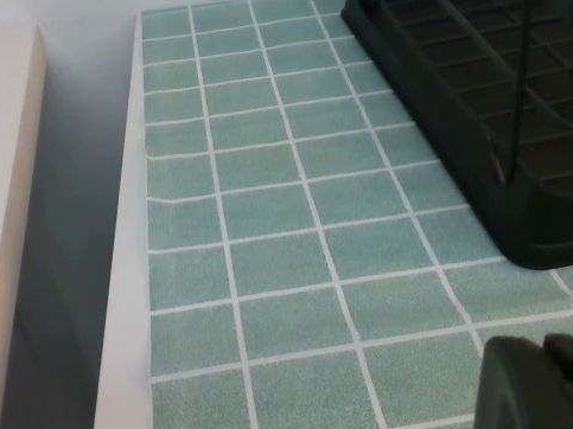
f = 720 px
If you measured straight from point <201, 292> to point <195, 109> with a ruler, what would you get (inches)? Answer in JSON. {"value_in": 6.7}
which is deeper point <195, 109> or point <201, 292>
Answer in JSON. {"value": "point <195, 109>"}
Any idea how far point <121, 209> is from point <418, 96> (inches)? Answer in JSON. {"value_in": 7.4}
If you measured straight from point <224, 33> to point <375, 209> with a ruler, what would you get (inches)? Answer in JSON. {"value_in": 9.6}
